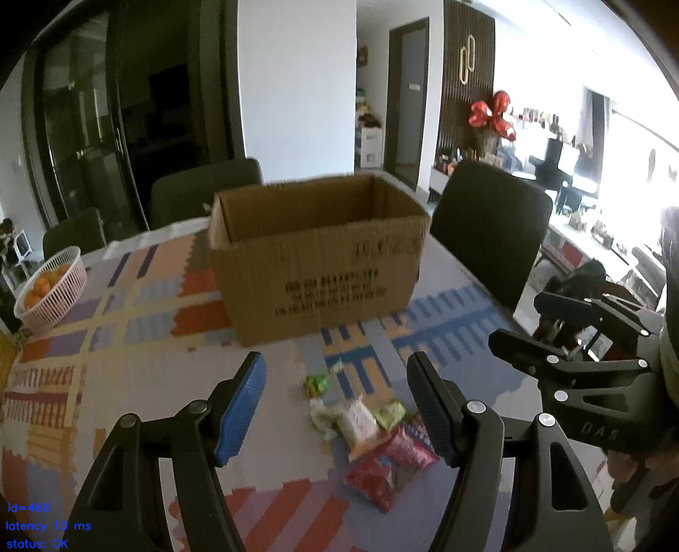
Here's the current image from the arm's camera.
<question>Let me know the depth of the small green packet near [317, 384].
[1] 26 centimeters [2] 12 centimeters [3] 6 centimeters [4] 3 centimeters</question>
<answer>1</answer>
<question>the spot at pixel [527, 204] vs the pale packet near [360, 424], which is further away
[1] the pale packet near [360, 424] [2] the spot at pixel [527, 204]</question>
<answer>2</answer>
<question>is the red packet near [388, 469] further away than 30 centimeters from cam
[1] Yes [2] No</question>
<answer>2</answer>
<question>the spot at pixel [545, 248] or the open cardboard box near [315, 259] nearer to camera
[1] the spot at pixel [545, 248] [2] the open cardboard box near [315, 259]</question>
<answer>2</answer>
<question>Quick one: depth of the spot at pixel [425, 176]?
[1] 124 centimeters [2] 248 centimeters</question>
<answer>2</answer>
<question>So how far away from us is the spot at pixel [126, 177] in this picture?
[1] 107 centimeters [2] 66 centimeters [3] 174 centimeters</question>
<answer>1</answer>
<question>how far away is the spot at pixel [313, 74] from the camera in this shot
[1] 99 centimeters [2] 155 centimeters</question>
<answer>1</answer>
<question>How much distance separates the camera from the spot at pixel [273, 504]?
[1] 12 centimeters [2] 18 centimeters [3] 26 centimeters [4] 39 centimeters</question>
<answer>2</answer>
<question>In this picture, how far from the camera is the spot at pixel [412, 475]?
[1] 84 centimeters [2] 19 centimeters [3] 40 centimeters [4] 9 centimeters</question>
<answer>2</answer>
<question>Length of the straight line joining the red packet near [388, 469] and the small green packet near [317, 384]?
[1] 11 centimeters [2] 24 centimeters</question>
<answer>1</answer>
